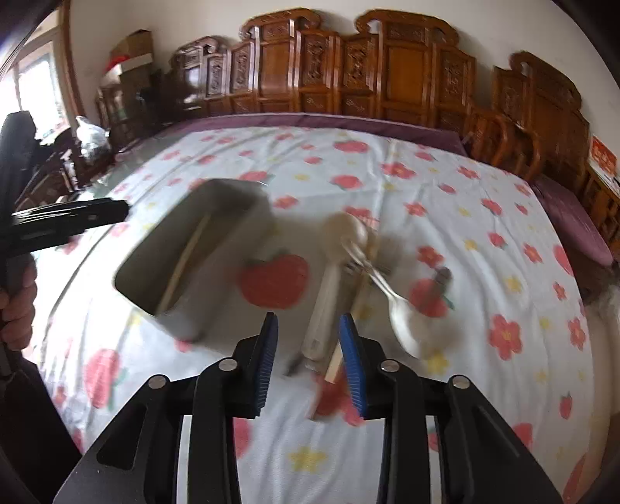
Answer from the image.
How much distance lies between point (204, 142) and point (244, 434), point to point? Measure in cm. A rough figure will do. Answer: around 72 centimeters
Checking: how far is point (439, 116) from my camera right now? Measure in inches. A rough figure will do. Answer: around 34 inches
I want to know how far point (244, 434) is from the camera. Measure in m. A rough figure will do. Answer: around 0.15 meters
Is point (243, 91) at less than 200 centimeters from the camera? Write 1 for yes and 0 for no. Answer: 1
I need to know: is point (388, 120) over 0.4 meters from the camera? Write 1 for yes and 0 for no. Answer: 1
